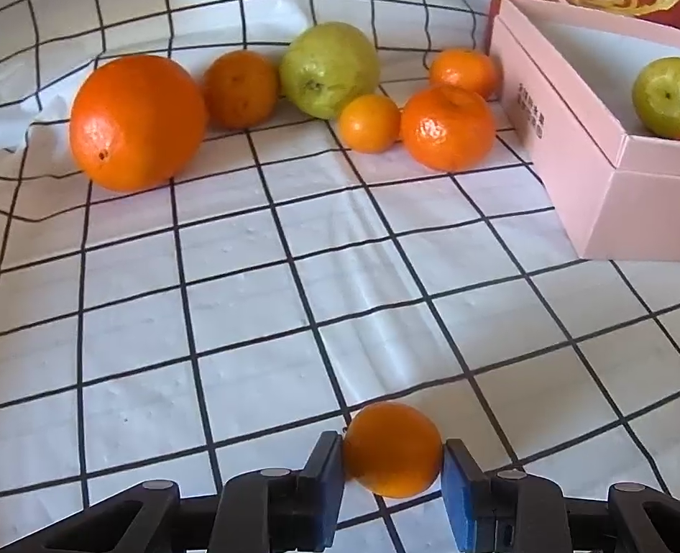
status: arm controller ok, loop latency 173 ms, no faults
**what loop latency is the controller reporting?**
The loop latency is 173 ms.

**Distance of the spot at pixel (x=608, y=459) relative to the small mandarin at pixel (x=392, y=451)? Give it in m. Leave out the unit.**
0.087

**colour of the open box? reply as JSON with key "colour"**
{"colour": "pink"}

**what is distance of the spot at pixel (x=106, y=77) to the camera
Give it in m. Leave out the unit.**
0.235

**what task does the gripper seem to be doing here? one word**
Picking

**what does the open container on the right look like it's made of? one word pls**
Cardboard

